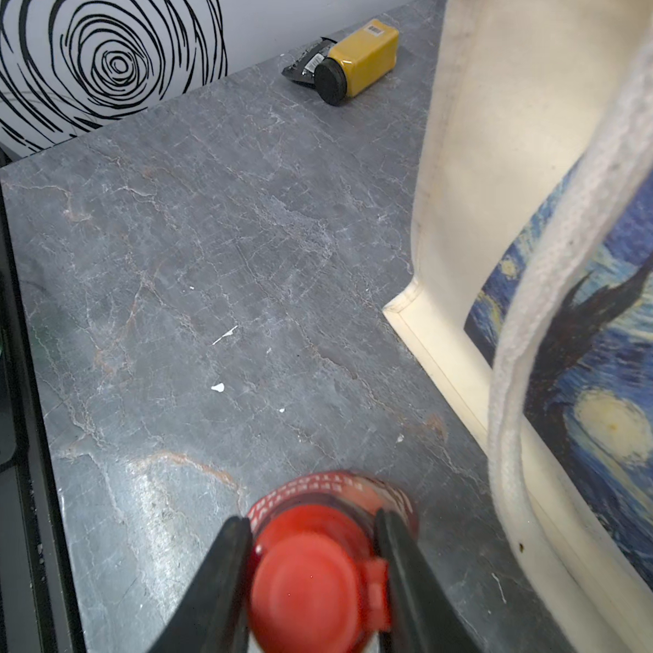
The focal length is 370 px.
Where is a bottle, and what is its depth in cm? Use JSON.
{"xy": [363, 56], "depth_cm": 41.9}
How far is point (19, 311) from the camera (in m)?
0.350
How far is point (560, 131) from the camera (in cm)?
13.1
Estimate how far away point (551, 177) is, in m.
0.141
